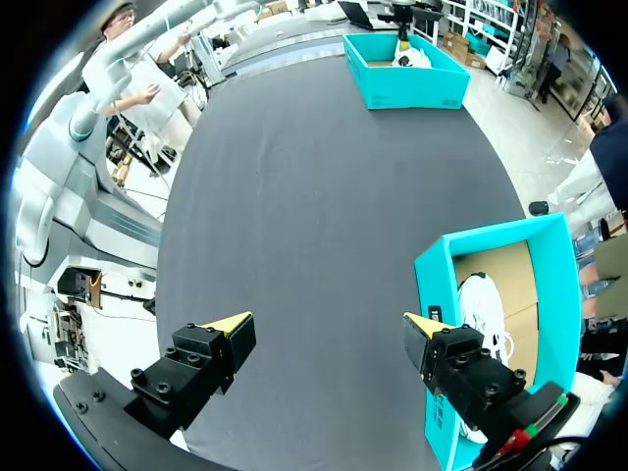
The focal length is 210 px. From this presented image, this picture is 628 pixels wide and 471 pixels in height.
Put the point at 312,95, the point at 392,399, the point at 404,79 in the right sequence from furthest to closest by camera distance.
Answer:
1. the point at 312,95
2. the point at 404,79
3. the point at 392,399

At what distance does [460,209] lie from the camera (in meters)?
0.358

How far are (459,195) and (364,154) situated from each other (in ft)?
0.750

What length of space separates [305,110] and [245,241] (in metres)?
0.411

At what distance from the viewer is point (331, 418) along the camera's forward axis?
0.280 meters

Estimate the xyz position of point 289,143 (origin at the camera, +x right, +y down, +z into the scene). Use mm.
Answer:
(-100, -248, 476)

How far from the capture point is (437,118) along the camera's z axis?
0.439 meters

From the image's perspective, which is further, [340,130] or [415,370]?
[340,130]

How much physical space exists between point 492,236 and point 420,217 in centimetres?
15.3

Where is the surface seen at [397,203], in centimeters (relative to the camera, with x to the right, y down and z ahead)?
(13.3, -7.4, 38.3)

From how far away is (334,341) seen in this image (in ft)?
1.075

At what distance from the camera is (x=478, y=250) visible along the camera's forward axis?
31.4cm

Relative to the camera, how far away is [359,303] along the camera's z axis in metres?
0.341

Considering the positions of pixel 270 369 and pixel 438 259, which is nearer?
pixel 438 259

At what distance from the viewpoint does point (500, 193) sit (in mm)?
351

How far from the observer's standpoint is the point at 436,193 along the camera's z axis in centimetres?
37.6

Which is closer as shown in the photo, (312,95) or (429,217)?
(429,217)

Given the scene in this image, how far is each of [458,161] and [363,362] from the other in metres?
0.474

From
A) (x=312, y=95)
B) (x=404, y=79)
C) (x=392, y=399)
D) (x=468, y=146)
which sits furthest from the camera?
(x=312, y=95)

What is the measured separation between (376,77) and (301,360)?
63.1cm

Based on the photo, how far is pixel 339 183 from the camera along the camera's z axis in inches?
16.39

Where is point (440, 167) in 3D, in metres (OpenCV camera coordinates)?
(0.247, -0.166, 0.393)

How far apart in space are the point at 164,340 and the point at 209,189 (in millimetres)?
435
